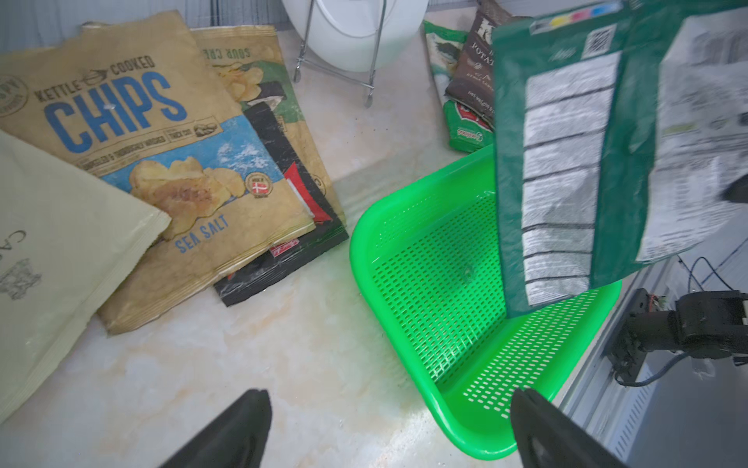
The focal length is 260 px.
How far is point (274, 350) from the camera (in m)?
0.28
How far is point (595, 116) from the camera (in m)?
0.19
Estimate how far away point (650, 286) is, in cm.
53.6
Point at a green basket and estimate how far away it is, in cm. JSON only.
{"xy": [424, 242], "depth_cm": 38.5}
